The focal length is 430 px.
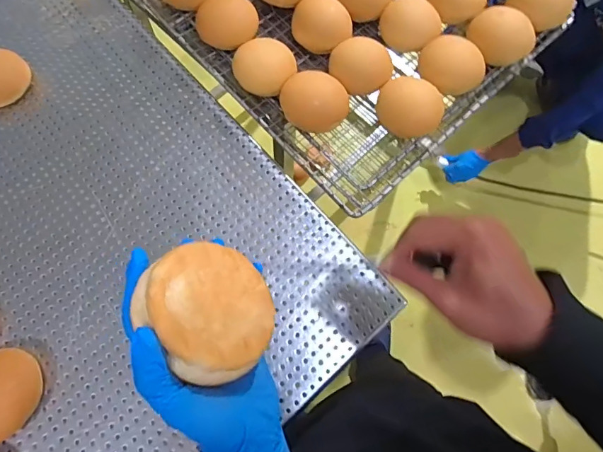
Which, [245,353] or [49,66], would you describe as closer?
[245,353]

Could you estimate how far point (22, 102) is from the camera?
0.65 meters

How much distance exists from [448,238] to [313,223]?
1.036ft

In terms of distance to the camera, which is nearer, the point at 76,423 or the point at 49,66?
the point at 76,423

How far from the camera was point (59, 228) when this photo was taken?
596 mm

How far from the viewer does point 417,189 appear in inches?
61.43

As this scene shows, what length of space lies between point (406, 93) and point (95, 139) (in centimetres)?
47.2

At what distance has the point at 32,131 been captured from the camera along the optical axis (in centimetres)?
63.4

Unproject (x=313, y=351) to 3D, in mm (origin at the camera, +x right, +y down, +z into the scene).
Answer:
(13, 156, 565)

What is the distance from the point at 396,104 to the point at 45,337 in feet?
1.87

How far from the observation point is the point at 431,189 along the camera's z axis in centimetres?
156.0

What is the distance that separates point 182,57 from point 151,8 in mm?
114

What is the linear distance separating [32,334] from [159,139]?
0.31m

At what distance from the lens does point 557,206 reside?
1.52 metres

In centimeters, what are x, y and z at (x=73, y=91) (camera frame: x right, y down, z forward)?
(-36.5, -21.6, 64.6)

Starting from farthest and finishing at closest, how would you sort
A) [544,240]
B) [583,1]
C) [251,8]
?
[544,240], [583,1], [251,8]

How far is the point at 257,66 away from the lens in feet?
1.99

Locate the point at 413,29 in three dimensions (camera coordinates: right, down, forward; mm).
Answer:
(179, -317, 657)

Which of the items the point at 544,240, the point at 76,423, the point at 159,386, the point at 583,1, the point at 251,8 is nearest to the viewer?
the point at 159,386

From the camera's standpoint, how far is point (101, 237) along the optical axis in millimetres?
597

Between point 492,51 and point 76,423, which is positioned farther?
point 492,51

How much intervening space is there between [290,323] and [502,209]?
122.3cm

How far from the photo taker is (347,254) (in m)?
0.60
